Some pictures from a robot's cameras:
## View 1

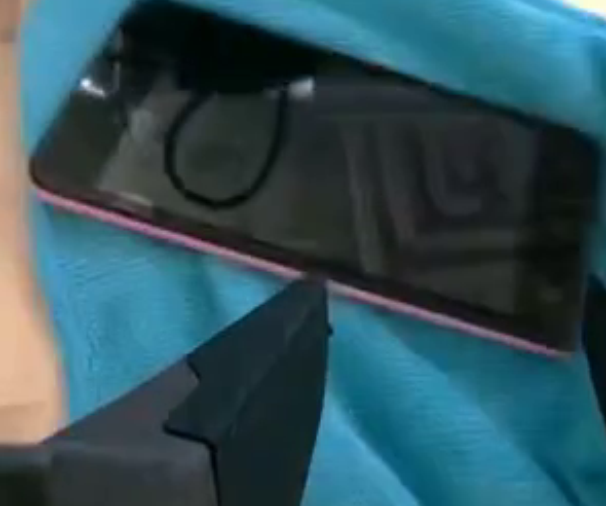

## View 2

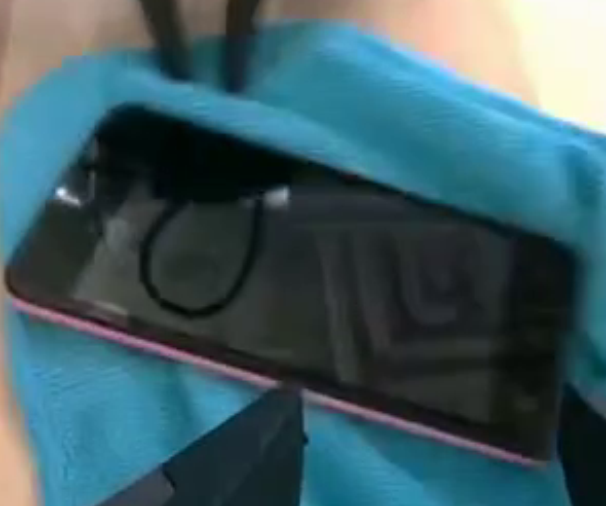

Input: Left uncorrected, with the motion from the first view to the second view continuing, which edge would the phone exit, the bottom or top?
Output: Bottom
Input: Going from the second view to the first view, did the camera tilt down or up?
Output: Down
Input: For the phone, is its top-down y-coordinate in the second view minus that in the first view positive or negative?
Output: Positive
